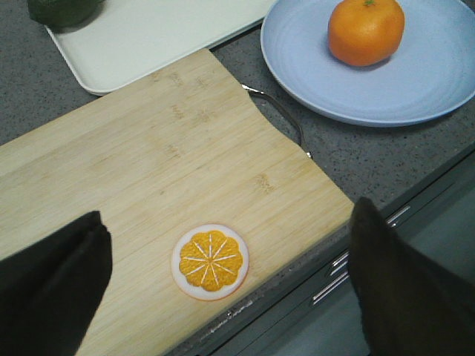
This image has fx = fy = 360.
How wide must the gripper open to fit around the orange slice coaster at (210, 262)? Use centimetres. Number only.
5.7

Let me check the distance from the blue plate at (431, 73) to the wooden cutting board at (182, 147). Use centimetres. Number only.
27.0

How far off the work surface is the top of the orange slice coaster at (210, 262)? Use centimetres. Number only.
1.8

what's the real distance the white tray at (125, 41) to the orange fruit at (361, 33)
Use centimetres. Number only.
26.3

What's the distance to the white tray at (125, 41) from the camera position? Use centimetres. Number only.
42.9

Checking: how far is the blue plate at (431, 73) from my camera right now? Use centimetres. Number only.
38.3

